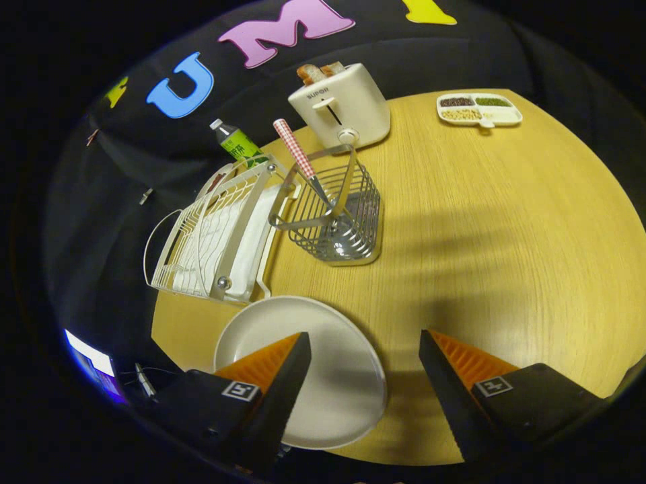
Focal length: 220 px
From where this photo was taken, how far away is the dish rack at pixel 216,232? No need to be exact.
~47 cm
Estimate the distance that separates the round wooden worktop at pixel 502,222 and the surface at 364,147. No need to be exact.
~28 cm
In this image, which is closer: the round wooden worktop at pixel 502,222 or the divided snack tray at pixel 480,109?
The round wooden worktop
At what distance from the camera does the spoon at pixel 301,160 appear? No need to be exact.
~21 cm
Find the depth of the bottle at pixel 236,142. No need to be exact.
~42 cm
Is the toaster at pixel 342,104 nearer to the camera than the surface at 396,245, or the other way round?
The surface at 396,245
